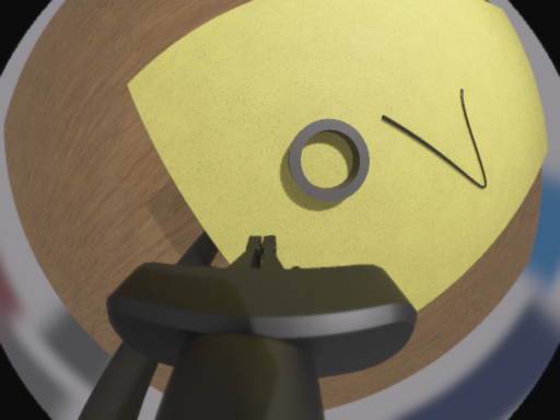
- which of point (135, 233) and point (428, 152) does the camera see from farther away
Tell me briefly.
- Ranking point (135, 233) and point (428, 152) by depth, the farther comes out as point (135, 233).
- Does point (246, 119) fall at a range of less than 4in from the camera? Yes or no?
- no
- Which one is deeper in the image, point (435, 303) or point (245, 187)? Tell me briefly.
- Comparing how far point (245, 187) and point (435, 303) are from the camera, the farther is point (435, 303).
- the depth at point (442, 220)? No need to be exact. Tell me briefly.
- Point (442, 220) has a depth from the camera of 11in.
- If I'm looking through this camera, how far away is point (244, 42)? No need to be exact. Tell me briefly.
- The estimated depth of point (244, 42) from the camera is 8in.
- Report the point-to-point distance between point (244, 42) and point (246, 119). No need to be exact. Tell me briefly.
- Taking depth into account, point (244, 42) and point (246, 119) are 5in apart.
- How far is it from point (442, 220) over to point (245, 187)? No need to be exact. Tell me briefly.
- Point (442, 220) and point (245, 187) sit about 14in from each other.
